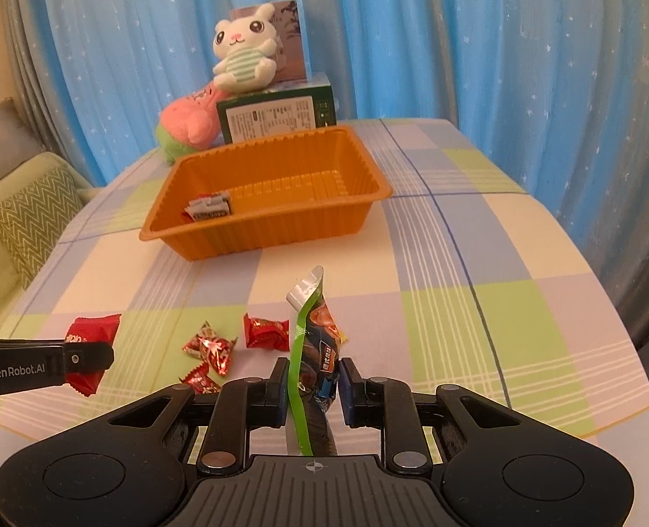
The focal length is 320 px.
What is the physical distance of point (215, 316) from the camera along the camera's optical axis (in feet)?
0.983

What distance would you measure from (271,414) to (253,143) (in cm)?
44.2

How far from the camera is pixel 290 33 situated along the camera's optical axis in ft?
1.763

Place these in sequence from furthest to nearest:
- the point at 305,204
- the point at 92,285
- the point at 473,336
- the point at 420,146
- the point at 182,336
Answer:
the point at 420,146, the point at 92,285, the point at 305,204, the point at 182,336, the point at 473,336

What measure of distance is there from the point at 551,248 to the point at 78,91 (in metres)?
1.590

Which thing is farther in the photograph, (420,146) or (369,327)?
(420,146)

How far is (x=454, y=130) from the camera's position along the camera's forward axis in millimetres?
646

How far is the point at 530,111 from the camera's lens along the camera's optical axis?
2.093ft

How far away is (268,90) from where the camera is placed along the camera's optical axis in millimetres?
509

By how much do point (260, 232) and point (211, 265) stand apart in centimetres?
7.0

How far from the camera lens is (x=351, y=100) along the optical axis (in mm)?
748

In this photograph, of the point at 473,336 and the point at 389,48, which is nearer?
the point at 473,336

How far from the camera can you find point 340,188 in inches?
17.67

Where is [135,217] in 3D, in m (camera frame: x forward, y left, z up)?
(0.477, 0.315, 0.083)

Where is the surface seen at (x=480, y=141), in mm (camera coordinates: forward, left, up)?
(796, -437, 347)

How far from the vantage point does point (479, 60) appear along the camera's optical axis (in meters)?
0.637

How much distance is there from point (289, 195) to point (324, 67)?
0.454 metres

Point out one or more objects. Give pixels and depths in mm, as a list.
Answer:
- green-edged snack pouch (315, 335): 133 mm
- white rabbit plush (245, 51): 477 mm
